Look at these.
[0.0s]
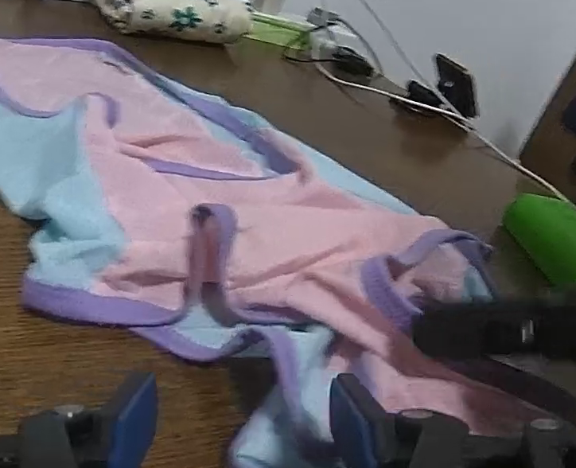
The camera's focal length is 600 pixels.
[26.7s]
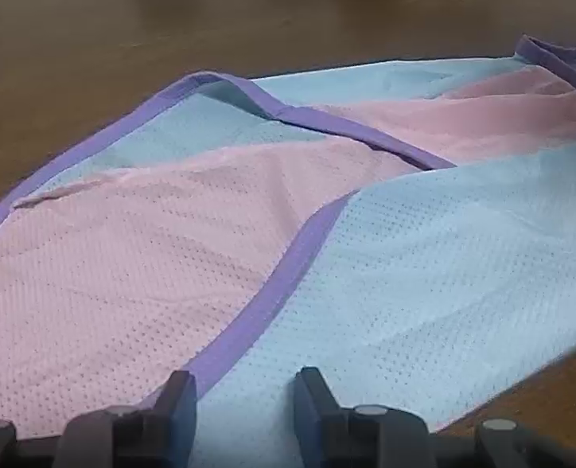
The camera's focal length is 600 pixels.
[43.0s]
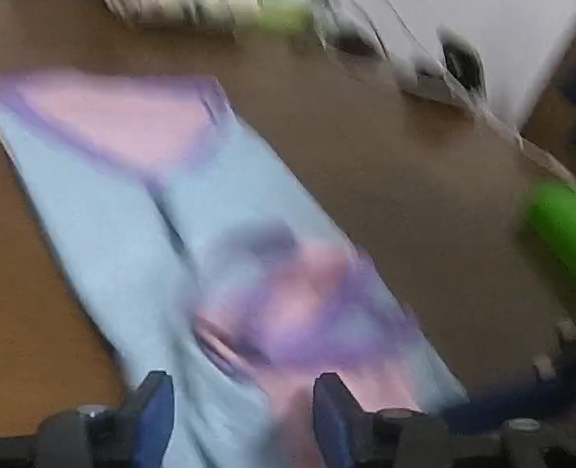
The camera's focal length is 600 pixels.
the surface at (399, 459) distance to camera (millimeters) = 87
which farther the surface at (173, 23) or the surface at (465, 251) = surface at (173, 23)
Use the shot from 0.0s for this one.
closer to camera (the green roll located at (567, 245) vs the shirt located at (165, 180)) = shirt
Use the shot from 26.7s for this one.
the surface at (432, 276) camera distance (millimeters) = 203
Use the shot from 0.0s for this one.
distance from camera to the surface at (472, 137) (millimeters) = 668
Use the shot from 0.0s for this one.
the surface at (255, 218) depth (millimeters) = 269
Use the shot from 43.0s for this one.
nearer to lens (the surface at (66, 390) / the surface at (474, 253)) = surface at (66, 390)
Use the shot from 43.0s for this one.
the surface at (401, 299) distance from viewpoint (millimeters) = 296
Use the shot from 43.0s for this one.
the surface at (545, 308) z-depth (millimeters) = 340
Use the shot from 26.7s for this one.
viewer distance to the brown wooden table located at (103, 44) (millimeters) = 376
